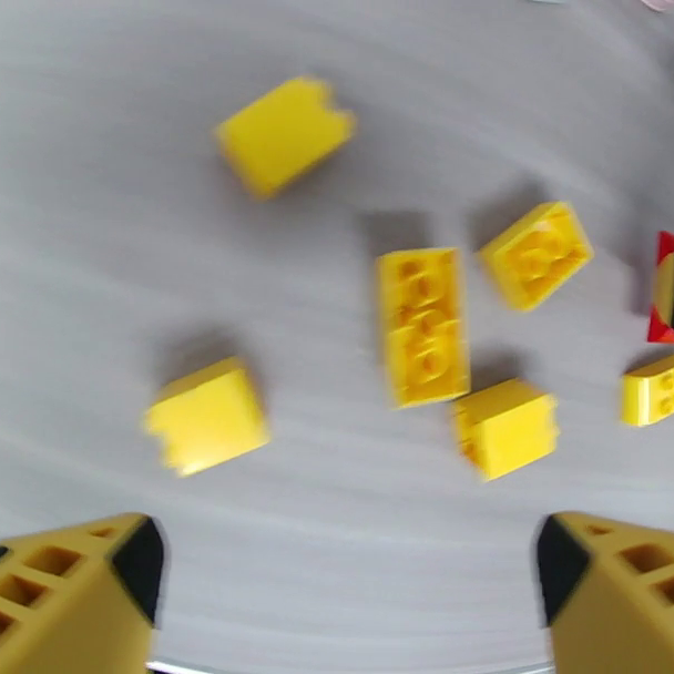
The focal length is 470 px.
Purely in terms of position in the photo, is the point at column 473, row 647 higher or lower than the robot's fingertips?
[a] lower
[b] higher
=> [a]
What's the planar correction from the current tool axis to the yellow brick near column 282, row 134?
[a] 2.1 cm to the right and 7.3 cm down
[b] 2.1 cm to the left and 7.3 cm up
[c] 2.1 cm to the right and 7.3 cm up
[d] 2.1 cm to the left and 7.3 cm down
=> [b]
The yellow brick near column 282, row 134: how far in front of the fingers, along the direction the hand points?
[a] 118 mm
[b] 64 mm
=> [a]
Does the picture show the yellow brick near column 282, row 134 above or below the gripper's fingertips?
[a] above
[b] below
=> [a]
